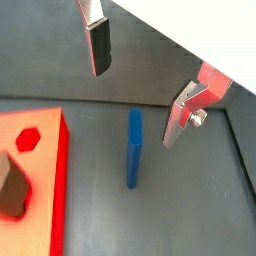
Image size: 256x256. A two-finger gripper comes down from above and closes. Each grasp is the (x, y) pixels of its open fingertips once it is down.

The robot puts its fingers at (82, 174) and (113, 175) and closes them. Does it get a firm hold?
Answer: No

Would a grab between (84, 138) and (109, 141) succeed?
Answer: No

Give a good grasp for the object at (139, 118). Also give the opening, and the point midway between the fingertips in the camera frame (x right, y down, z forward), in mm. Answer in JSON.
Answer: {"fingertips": [[120, 144], [147, 145]], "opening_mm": 36, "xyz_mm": [12, 16, 201]}

